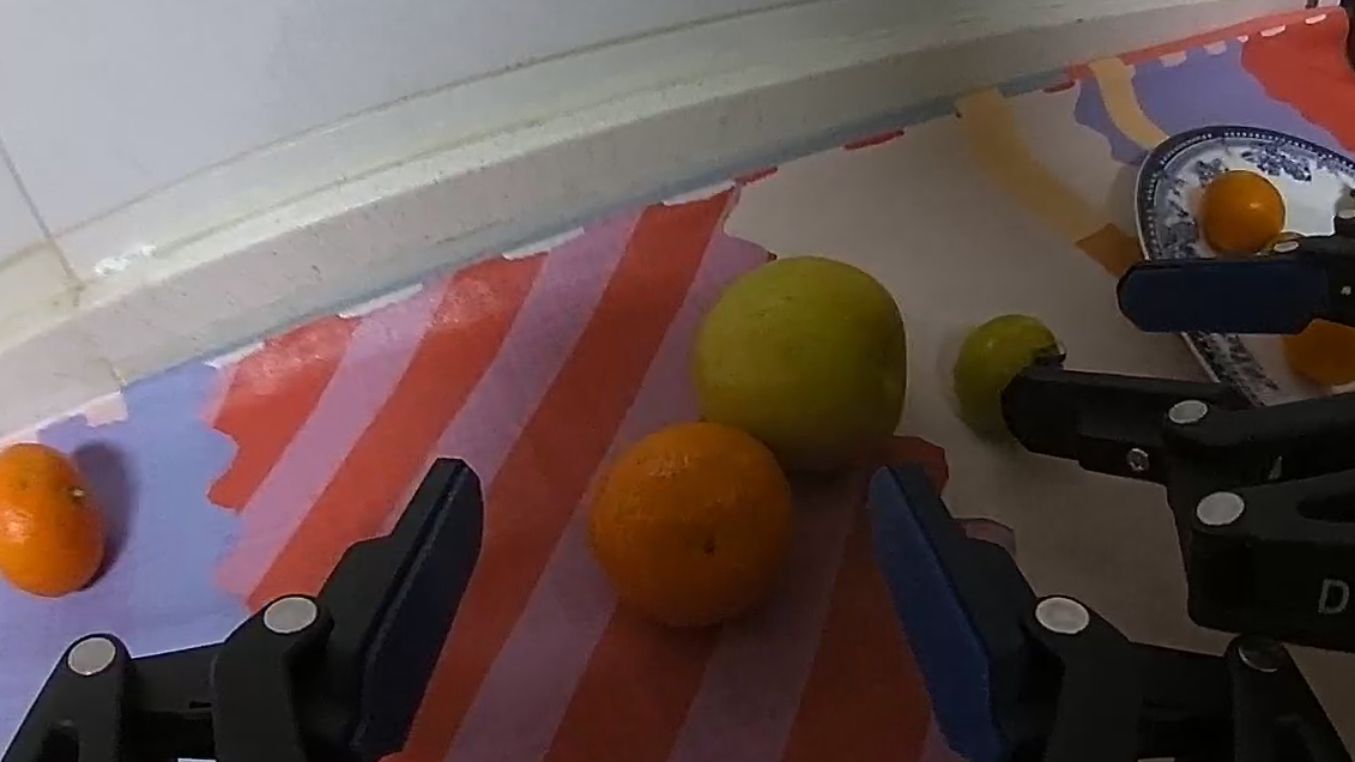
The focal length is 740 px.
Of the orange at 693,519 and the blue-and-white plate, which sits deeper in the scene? The blue-and-white plate
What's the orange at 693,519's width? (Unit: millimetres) 39 mm
